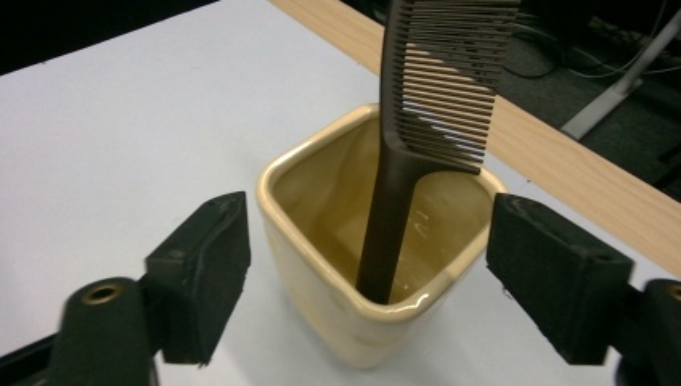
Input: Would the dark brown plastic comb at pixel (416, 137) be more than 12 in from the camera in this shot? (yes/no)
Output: no
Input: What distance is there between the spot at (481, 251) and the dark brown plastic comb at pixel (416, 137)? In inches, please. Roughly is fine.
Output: approx. 2 in
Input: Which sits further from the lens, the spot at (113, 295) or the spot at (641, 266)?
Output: the spot at (641, 266)
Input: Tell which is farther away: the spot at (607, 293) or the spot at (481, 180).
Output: the spot at (481, 180)
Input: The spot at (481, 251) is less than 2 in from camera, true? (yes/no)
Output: no
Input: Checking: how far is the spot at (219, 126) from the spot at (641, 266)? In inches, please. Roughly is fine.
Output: approx. 13 in
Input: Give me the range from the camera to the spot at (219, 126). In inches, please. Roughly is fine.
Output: approx. 12 in
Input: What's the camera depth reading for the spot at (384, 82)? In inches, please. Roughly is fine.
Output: approx. 5 in
